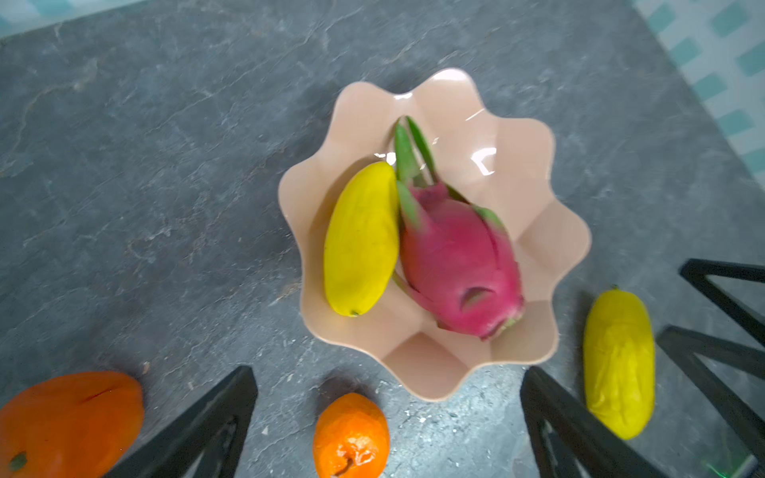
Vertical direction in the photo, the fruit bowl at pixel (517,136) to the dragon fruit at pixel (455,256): down.
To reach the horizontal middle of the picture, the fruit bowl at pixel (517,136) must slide left.
